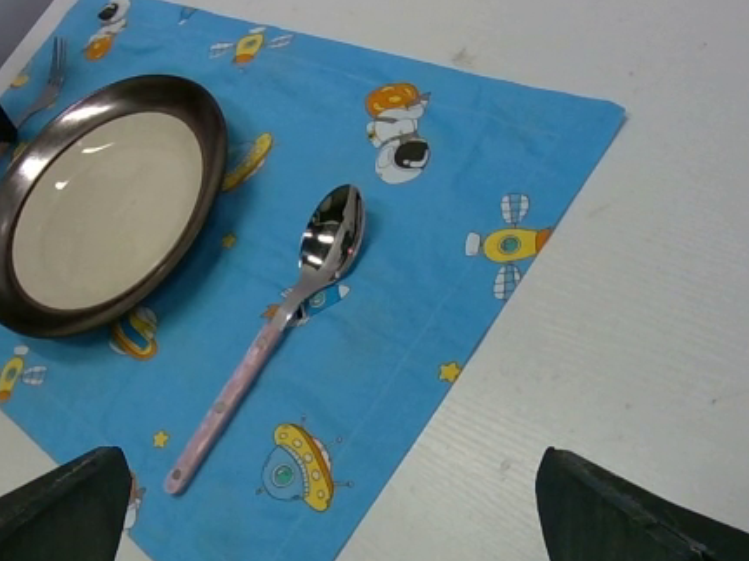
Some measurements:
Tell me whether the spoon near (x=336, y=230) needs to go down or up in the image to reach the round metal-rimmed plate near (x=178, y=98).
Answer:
up
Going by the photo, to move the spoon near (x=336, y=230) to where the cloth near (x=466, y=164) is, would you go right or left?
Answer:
right
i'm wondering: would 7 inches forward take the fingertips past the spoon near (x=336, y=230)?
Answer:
no
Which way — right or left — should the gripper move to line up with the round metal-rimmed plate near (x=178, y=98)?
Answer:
left
